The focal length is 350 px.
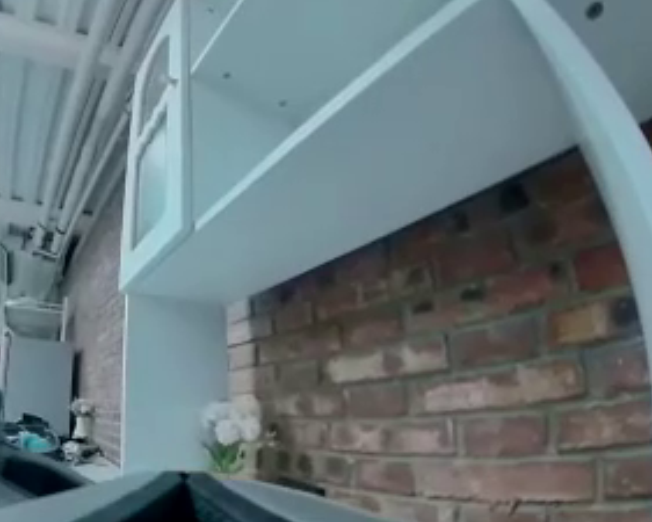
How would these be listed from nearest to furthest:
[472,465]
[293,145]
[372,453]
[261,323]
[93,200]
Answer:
[293,145] < [472,465] < [372,453] < [261,323] < [93,200]

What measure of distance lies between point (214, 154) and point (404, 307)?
1.352 feet

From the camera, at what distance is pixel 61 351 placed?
1.969 m

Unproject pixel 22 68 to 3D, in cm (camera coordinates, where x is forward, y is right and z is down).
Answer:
(132.6, -155.5, -116.0)

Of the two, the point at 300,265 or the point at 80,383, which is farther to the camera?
the point at 80,383

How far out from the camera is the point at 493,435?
0.476m

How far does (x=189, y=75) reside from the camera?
1.972ft

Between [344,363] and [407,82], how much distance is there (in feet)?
1.652

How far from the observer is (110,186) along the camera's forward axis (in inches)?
84.24

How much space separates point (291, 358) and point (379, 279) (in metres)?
0.267

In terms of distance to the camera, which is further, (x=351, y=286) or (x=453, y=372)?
(x=351, y=286)

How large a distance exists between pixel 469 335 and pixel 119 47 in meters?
1.877

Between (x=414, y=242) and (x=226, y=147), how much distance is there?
0.362m

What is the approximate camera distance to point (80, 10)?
1.274 meters

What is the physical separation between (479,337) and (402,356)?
0.423ft

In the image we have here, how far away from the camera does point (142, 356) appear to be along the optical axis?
2.099 feet

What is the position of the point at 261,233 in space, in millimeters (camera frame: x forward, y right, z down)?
(529, -95, -43)

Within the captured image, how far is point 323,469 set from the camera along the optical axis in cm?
63.9

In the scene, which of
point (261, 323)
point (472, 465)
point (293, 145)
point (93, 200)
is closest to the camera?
point (293, 145)

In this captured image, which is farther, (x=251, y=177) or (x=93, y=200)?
(x=93, y=200)

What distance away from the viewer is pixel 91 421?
1.647 metres

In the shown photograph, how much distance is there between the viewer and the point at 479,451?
480 millimetres

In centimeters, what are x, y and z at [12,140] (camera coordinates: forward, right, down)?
(167.8, -201.8, -91.0)
